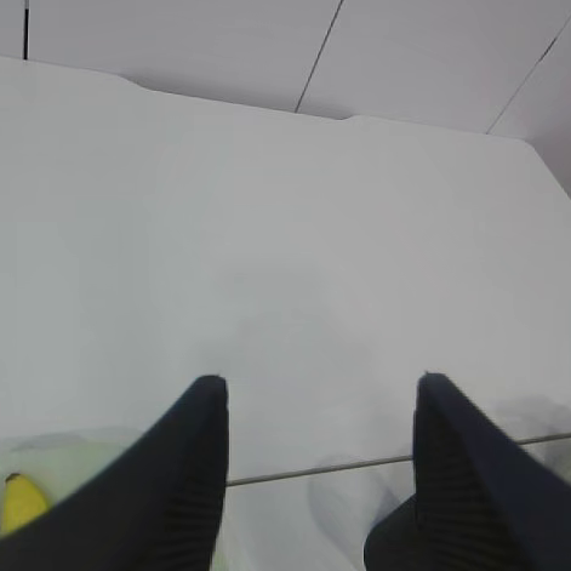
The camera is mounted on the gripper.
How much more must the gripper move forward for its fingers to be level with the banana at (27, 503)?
Roughly 22.9cm.
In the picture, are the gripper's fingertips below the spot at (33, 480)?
No.
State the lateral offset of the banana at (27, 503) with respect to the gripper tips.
Left 20.3cm.
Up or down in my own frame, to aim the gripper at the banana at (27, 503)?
Down.
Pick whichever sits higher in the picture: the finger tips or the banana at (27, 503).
The finger tips.
